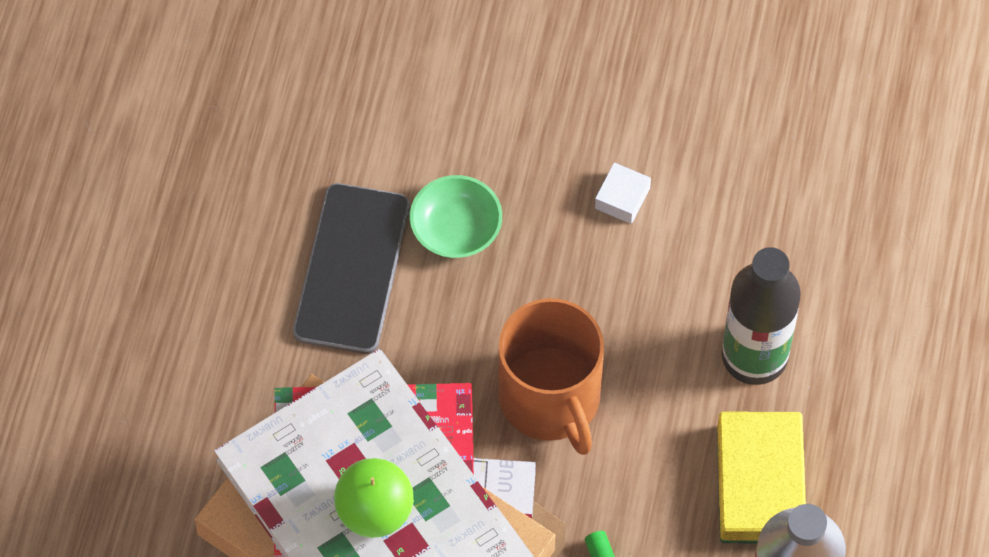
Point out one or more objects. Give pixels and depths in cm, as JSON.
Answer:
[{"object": "block", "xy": [622, 193], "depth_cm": 290.0}, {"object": "bottle", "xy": [761, 319], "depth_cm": 273.0}]

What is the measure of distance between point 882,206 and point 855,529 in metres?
0.304

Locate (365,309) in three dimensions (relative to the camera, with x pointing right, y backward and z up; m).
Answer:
(-0.110, -2.863, -0.026)

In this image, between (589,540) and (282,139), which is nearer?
(589,540)

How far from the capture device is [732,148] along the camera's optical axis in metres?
2.941

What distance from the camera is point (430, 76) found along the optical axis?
2972mm

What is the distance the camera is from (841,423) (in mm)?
2827

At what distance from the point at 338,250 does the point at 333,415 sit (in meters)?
0.254

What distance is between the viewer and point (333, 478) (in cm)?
264.6

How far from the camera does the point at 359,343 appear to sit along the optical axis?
284.8 cm

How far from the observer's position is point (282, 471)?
264.9 cm

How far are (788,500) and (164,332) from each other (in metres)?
0.549

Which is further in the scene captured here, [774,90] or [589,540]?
[774,90]

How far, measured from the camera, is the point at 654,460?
2812 millimetres

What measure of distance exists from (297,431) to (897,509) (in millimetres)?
513

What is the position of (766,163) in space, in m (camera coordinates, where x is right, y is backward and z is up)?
(0.238, -2.935, 0.100)

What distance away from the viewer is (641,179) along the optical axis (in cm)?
290.5
